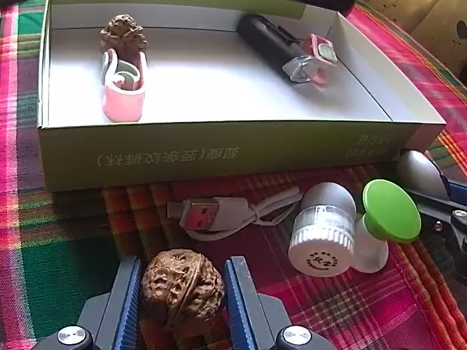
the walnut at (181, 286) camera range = 0.10m
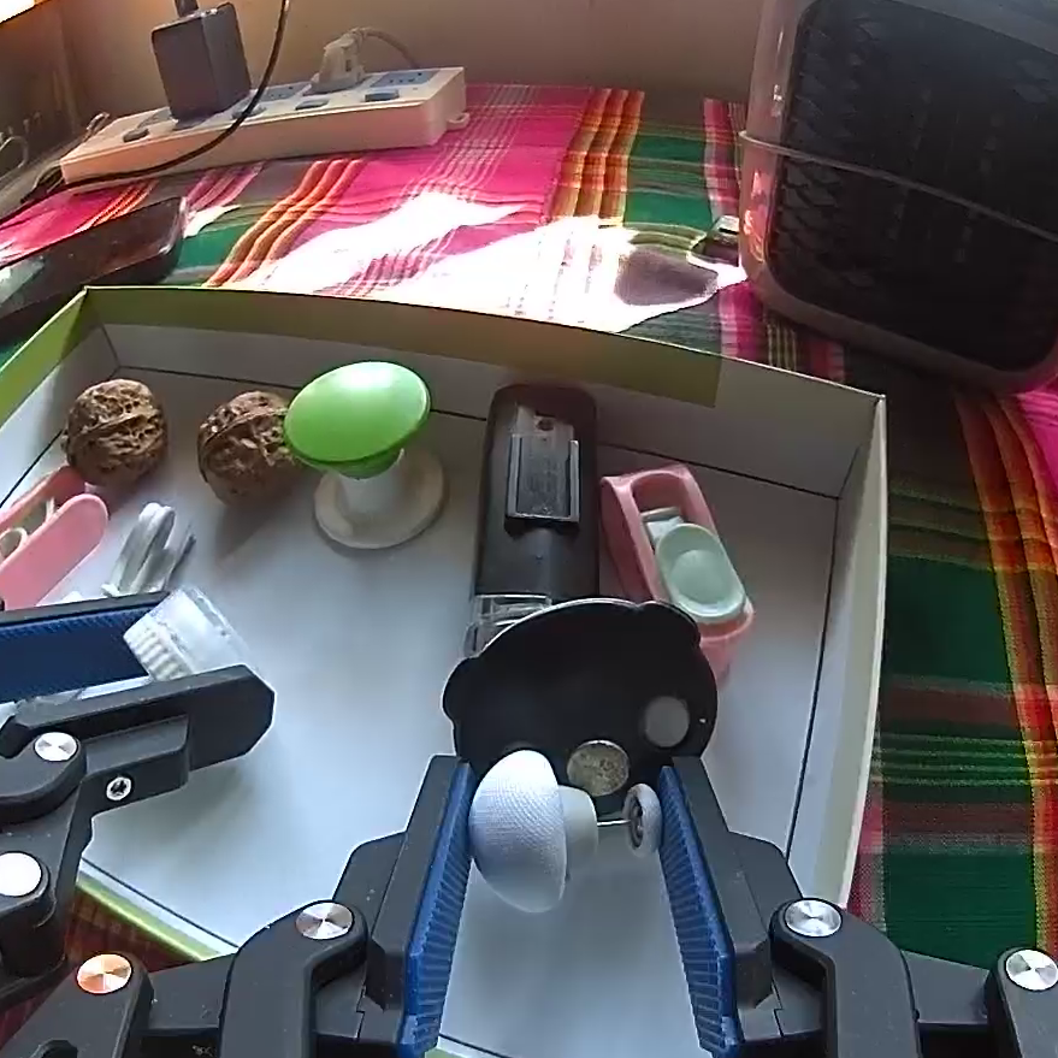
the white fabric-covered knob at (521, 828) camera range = 0.10m
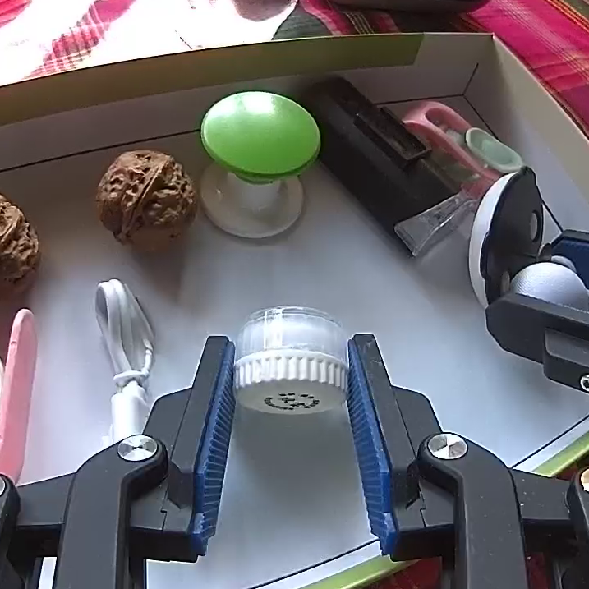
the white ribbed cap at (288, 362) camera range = 0.10m
